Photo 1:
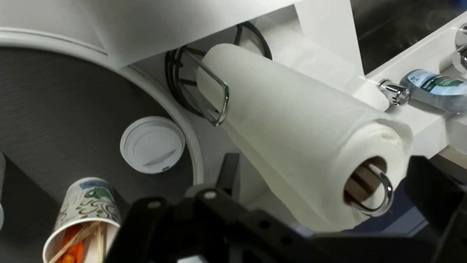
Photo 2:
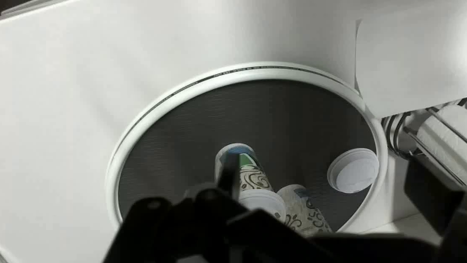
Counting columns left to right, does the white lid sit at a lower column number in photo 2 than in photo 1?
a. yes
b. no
b. no
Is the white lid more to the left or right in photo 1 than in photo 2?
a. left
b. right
a. left
